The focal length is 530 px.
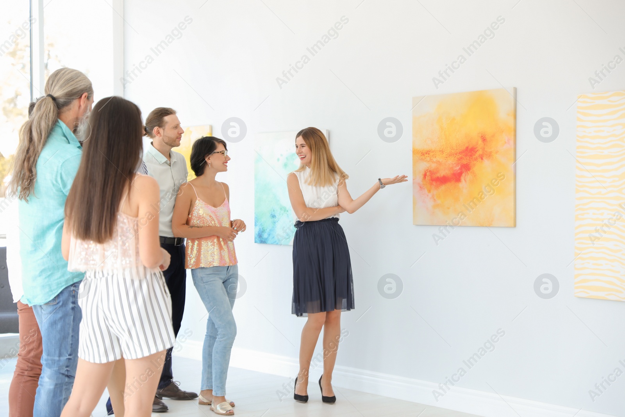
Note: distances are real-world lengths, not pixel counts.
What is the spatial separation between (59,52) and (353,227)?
3.52 metres

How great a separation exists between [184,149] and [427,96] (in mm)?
2392

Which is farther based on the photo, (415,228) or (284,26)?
(284,26)

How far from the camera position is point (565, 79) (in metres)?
3.06

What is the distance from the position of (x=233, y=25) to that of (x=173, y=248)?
2.15 metres

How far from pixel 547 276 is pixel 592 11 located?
154 centimetres

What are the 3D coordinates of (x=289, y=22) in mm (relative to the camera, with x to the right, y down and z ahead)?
(-186, -1490, 4223)

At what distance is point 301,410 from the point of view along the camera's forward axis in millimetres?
3412

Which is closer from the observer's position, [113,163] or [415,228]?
[113,163]

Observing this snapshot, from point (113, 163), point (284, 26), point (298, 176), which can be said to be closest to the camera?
point (113, 163)

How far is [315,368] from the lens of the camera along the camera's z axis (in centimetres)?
402

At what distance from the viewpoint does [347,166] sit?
12.9ft

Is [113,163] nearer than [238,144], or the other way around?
[113,163]

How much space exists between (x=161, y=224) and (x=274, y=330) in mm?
1452

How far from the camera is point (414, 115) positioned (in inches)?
141

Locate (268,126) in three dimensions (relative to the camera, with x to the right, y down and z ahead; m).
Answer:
(-0.36, -0.68, 4.37)

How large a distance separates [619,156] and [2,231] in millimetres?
5182

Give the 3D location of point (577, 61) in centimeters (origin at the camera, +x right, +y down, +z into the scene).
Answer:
(152, -84, 302)

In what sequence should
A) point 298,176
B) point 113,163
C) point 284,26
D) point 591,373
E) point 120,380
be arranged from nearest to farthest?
point 113,163, point 120,380, point 591,373, point 298,176, point 284,26

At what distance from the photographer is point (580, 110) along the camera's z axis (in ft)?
9.87

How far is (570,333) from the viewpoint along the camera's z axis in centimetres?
305

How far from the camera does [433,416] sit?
329 cm

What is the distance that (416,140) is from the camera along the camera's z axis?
3570 millimetres
